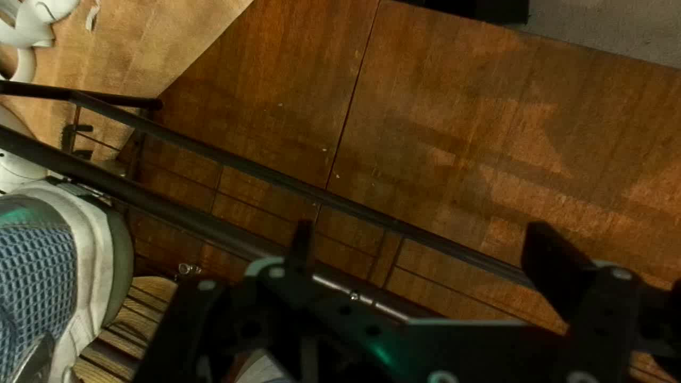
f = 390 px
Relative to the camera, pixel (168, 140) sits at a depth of 42.1 centimetres.
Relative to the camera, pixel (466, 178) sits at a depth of 49.1 centimetres.
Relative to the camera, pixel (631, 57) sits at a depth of 42.5 centimetres.
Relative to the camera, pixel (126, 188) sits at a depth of 23.7 centimetres.
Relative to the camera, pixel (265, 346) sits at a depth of 11.4 centimetres.
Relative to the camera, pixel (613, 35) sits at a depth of 42.6 centimetres.
